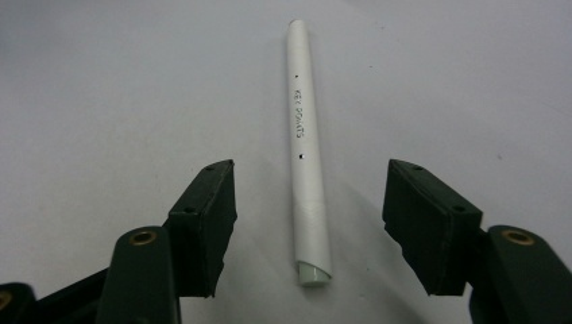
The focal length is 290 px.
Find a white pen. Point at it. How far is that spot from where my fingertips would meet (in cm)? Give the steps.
Where the fingertips would meet: pixel (308, 178), depth ≈ 11.2 cm
White pen: pixel (310, 222), depth ≈ 10.6 cm
Ahead = object depth - fingertip depth = 10.6 - 11.2 = -0.6 cm
Right of the fingertips ≈ 0.0 cm
Down from the fingertips ≈ 1.5 cm
Straight-line distance = √(ahead² + right² + down²) = √((-0.6)² + 0.0² + 1.5²) = 1.6 cm
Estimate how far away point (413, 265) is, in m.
0.079
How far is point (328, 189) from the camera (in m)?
0.125
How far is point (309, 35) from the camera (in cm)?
18.2
